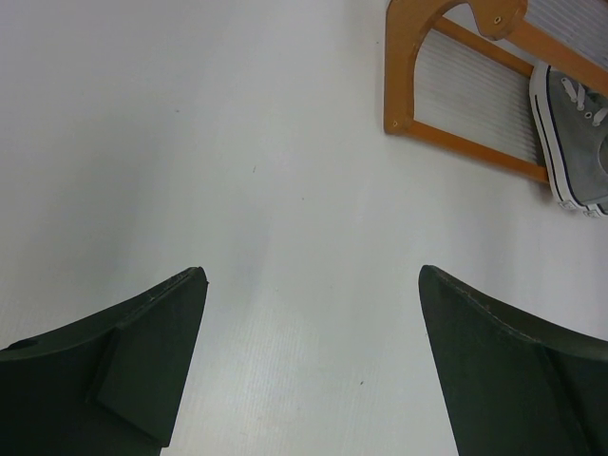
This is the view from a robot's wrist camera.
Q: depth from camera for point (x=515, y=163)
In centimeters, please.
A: The distance from the camera to point (x=515, y=163) is 52.5 cm.
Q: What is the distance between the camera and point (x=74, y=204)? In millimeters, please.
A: In camera coordinates, point (x=74, y=204) has a depth of 286 mm.
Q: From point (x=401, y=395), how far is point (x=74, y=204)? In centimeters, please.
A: Going straight from point (x=401, y=395) to point (x=74, y=204) covers 36.4 cm.
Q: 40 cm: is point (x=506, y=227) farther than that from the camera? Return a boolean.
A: True
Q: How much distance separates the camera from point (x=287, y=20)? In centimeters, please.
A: Along the camera's viewing axis, point (x=287, y=20) is 40.2 cm out.
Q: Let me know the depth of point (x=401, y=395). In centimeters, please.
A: Relative to the camera, point (x=401, y=395) sits at a depth of 39.9 cm.
